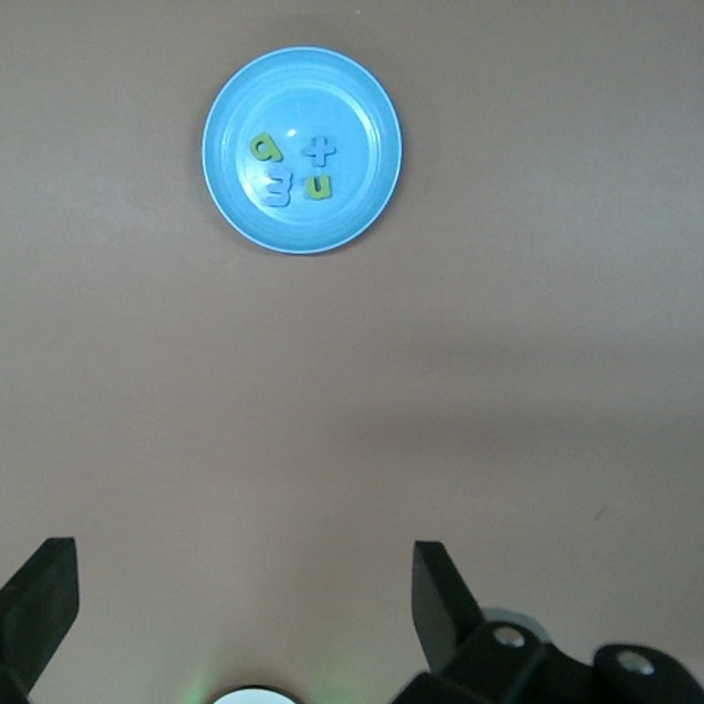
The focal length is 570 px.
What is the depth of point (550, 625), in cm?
66.2
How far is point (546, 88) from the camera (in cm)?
56.9
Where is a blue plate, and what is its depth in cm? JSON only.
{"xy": [357, 103], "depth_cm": 56.8}
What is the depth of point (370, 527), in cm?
65.2
